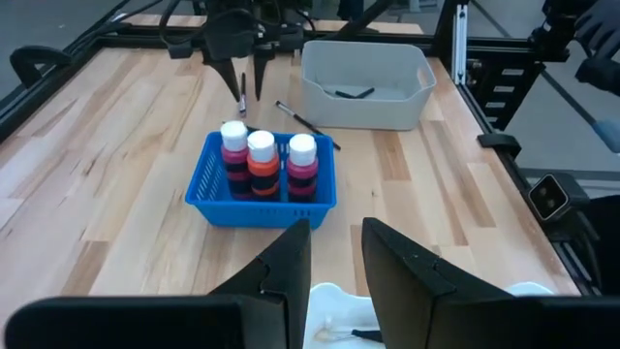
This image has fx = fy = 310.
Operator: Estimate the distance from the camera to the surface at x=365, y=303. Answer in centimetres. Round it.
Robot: 25 centimeters
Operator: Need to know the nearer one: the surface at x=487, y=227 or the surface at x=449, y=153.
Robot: The surface at x=487, y=227
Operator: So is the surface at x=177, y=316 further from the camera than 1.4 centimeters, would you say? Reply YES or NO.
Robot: YES
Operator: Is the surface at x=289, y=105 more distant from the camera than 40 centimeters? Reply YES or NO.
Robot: YES
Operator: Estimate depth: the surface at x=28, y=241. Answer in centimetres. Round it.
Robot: 34 centimeters
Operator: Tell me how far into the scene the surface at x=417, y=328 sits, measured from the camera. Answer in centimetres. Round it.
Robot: 7 centimeters
